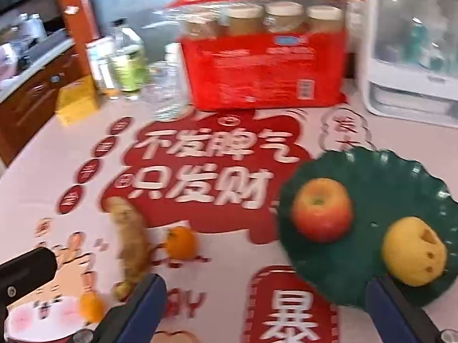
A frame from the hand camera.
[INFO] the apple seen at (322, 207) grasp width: 0.065 meters
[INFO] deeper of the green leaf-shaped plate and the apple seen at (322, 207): The green leaf-shaped plate
